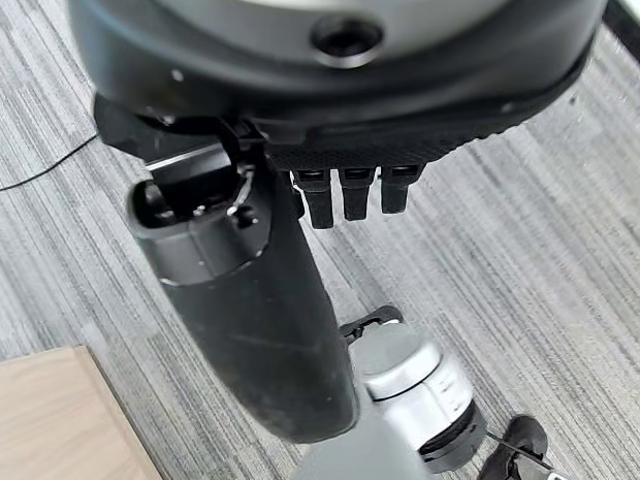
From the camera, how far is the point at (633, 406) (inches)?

approximately 19.6 in

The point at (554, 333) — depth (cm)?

approximately 52.1 cm

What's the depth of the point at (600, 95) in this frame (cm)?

approximately 53.7 cm

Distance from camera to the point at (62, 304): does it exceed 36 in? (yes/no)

no

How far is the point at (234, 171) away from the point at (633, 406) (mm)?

approximately 752 mm

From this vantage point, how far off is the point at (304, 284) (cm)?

approximately 6.7 cm

